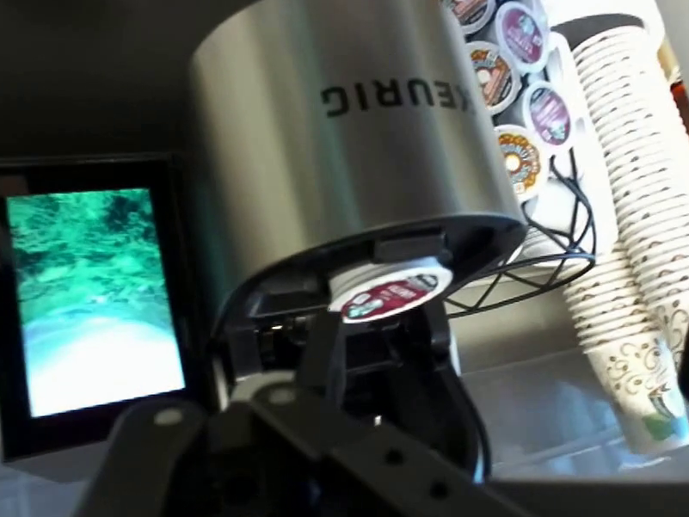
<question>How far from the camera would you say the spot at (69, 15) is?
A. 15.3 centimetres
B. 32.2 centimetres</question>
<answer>B</answer>
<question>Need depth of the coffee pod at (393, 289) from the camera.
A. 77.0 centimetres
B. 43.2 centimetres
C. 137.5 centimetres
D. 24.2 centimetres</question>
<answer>D</answer>
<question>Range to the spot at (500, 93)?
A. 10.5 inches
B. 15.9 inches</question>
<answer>B</answer>
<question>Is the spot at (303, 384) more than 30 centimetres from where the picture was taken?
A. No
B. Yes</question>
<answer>A</answer>
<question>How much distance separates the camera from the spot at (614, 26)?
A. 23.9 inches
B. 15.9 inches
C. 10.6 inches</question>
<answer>A</answer>
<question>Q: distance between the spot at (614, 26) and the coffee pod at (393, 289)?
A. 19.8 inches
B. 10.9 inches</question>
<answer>A</answer>
